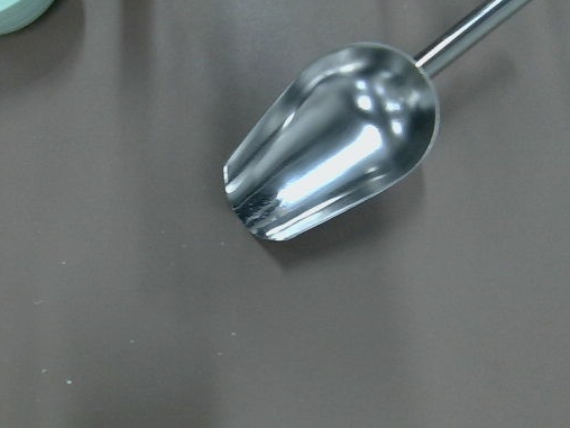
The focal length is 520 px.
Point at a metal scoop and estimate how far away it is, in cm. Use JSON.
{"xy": [351, 126], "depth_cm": 34.5}
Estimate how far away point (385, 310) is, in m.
0.347
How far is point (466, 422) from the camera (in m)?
0.331
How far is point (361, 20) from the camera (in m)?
0.385
